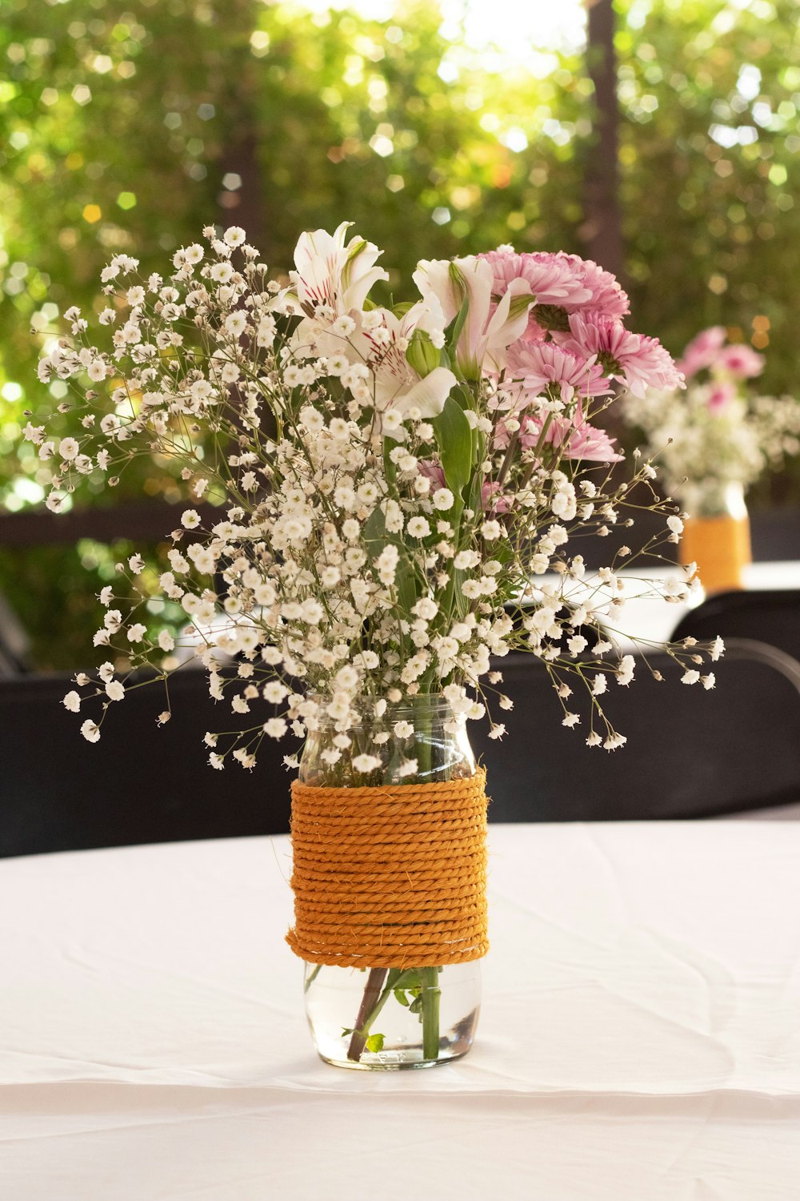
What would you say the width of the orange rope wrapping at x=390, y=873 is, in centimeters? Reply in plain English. The physical width of the orange rope wrapping at x=390, y=873 comes out to 8.9 centimeters.
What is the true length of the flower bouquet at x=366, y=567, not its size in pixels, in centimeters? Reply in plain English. Tip to tip, the flower bouquet at x=366, y=567 measures about 38.7 centimeters.
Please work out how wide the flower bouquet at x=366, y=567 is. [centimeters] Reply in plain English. To fit around the flower bouquet at x=366, y=567, the fingers should spread 26.9 centimeters.
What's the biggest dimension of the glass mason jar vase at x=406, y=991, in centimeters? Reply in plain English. The longest side of the glass mason jar vase at x=406, y=991 is approximately 16.8 centimeters.
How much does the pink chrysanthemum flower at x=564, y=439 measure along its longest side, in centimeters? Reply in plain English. Taking its longest dimension, the pink chrysanthemum flower at x=564, y=439 measures about 6.1 centimeters.
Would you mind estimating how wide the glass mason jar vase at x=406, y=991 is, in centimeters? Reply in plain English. The estimated width of the glass mason jar vase at x=406, y=991 is 8.1 centimeters.
